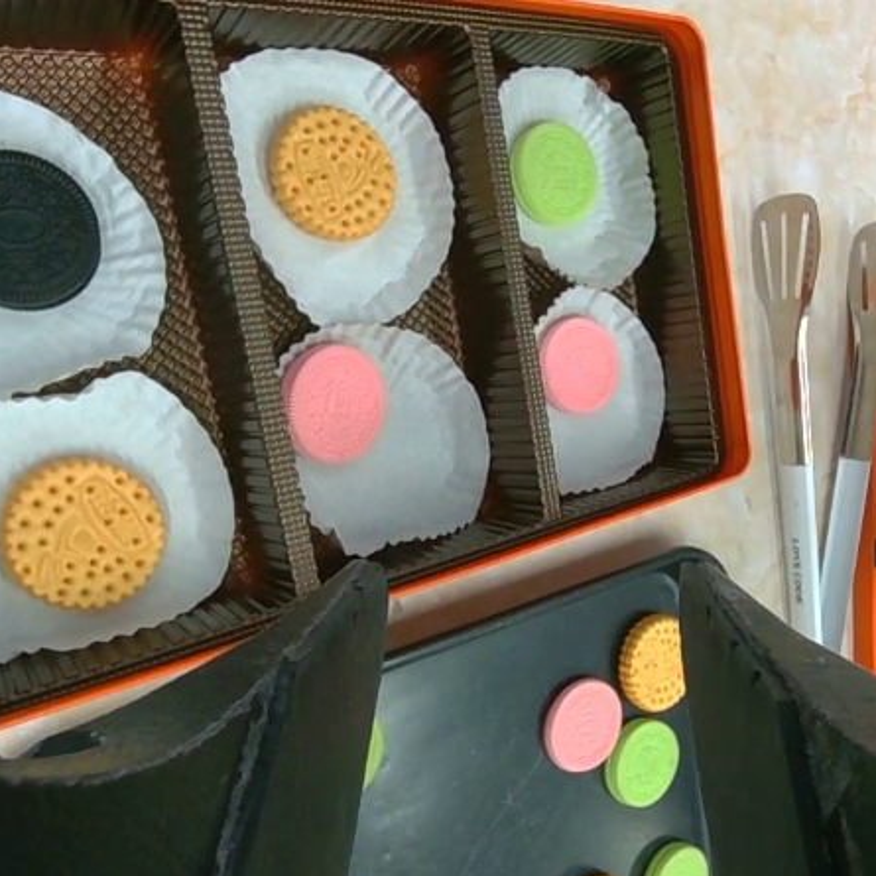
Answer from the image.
Using the pink cookie at (333, 378) as the anchor, say whether the orange cookie at (83, 526) is right or left of it in the image.
left
Tell me which way the orange compartmented box at (119, 63) should move sideways to be centred in the frame.
right
where is the orange compartmented box at (119, 63) relative to the black tray at (489, 827) in camera left/right, up/down, forward/back terms? (in centimeters)
left: 11.5 cm; up: 29.4 cm; back: 11.1 cm
Would the fingertips go beyond being level with the pink cookie at (333, 378) if the gripper moved 7 cm the way it points?
no
In image coordinates, must the black tray at (489, 827) move up or down to reach the orange cookie at (83, 526)?
up
